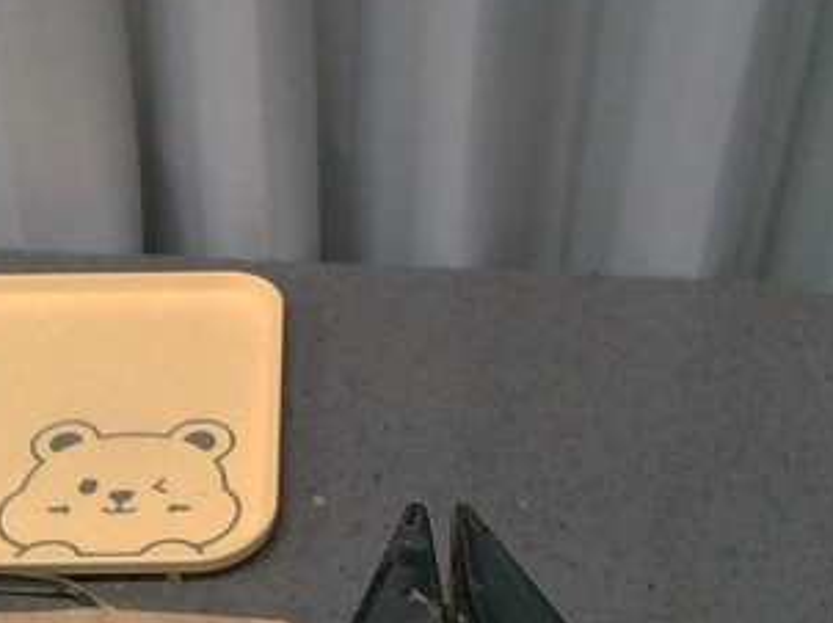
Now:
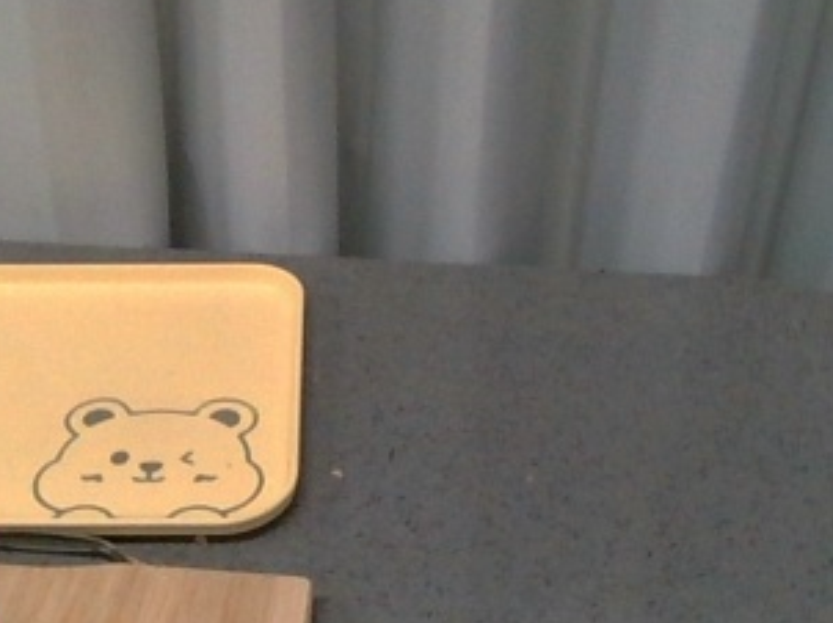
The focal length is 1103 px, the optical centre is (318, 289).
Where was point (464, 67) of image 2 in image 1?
[450, 64]
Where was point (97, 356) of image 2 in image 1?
[66, 375]
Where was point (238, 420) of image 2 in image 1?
[214, 443]
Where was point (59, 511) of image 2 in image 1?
[23, 547]
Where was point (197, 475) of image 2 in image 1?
[170, 505]
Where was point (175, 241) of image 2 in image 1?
[149, 246]
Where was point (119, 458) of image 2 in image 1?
[88, 488]
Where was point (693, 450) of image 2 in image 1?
[694, 471]
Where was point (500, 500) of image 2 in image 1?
[492, 528]
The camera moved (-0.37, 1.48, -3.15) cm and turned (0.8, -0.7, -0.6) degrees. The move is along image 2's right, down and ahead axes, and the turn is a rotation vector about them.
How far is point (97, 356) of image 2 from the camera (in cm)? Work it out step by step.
In image 1: (66, 375)
Lens distortion: small
Without the rotation = (66, 375) rotated by (-0.8, 0.7, 0.6) degrees = (79, 388)
Disparity in y = 388 − 356 = 32 px
Pixels from centre = 388 − 289 = 99 px
Depth = (focal length × move down − pixels from centre × move ahead) / disparity = (1103 × 1.48 − 99 × (-3.15)) / 32 = (1632.44 − (-311.85)) / 32 = 1944.29 / 32 = 60.8 cm
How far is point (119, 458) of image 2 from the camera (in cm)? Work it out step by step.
In image 1: (88, 488)
Lens distortion: small
Without the rotation = (88, 488) rotated by (-0.8, 0.7, 0.6) degrees = (99, 501)
Disparity in y = 501 − 458 = 43 px
Pixels from centre = 501 − 289 = 212 px
Depth = (focal length × move down − pixels from centre × move ahead) / disparity = (1103 × 1.48 − 212 × (-3.15)) / 43 = (1632.44 − (-667.8)) / 43 = 2300.24 / 43 = 53.5 cm
